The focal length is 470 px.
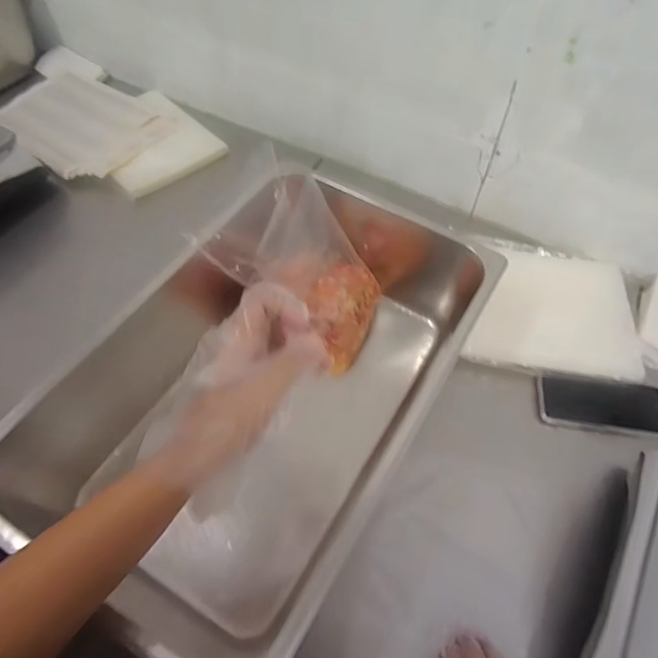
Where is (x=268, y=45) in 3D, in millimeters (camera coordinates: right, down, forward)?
(-95, -447, 779)

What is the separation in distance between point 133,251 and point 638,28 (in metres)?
0.765

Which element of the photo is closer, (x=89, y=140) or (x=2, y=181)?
(x=2, y=181)

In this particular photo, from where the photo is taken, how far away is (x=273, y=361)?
29.1 centimetres

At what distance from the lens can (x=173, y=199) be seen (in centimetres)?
84.8

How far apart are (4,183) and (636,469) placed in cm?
101.6

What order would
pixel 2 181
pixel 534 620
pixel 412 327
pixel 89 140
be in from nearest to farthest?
1. pixel 534 620
2. pixel 412 327
3. pixel 2 181
4. pixel 89 140

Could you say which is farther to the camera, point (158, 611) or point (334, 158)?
point (334, 158)

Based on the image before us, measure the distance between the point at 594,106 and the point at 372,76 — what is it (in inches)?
12.56

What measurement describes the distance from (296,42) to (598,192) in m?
0.507

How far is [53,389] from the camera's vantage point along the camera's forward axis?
461 millimetres

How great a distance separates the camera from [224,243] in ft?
1.813

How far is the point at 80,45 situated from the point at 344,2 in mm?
710

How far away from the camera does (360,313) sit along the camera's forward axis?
0.616 meters

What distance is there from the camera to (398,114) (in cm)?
77.5

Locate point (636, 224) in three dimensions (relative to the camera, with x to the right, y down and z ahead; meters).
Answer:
(0.454, -0.152, 0.699)

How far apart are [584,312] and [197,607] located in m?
0.627

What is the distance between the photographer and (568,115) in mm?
633

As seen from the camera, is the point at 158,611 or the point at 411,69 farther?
the point at 411,69

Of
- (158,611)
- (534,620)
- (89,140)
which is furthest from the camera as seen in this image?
(89,140)

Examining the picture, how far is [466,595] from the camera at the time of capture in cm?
49.6

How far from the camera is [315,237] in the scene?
0.601m

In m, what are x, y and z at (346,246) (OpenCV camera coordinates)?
(0.024, -0.108, 0.639)
